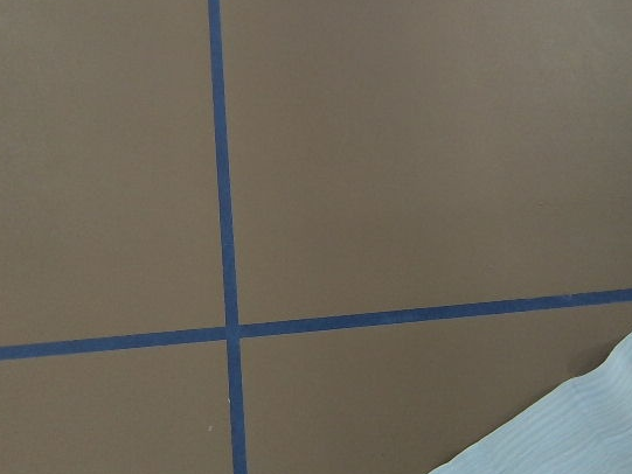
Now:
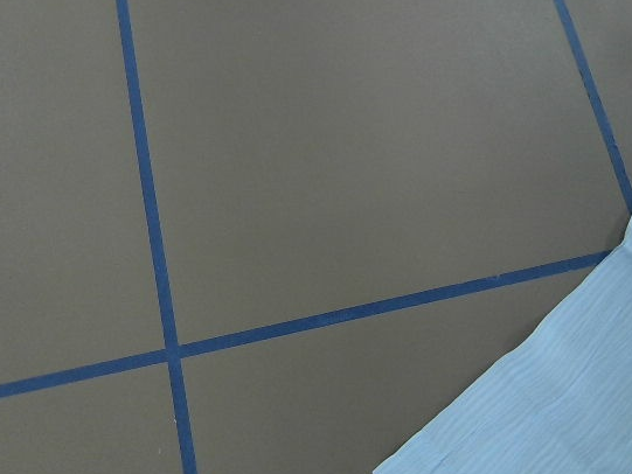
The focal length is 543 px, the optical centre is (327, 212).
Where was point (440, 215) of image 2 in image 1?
[518, 226]
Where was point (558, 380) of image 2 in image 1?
[623, 409]
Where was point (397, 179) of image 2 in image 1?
[477, 183]
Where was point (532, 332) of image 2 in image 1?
[600, 357]
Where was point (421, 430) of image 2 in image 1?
[476, 442]
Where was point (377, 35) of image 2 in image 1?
[470, 35]
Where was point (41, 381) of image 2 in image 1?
[98, 343]
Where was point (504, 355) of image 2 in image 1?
[569, 377]
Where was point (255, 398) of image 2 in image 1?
[311, 388]
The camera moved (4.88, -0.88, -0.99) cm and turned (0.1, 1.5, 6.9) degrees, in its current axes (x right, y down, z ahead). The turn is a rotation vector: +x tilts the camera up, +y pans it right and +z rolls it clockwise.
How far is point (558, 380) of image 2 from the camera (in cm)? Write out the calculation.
Same point in image 1: (623, 409)
Lens distortion: small
With the camera's turn undone = (623, 409) rotated by (-0.1, -1.5, -6.9) degrees = (626, 372)
Disparity in x = 626 - 558 = 68 px
Pixels from centre = 626 - 327 = 299 px
Depth = (focal length * move right - pixels from centre * move ahead) / disparity = (543 * 4.88 - 299 * (-0.99)) / 68 = (2649.84 - (-296.01)) / 68 = 2945.85 / 68 = 43.3 cm
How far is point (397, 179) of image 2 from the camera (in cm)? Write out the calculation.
Same point in image 1: (477, 183)
Lens distortion: small
With the camera's turn undone = (477, 183) rotated by (-0.1, -1.5, -6.9) degrees = (457, 167)
Disparity in x = 457 - 397 = 60 px
Pixels from centre = 457 - 327 = 130 px
Depth = (focal length * move right - pixels from centre * move ahead) / disparity = (543 * 4.88 - 130 * (-0.99)) / 60 = (2649.84 - (-128.7)) / 60 = 2778.54 / 60 = 46.3 cm
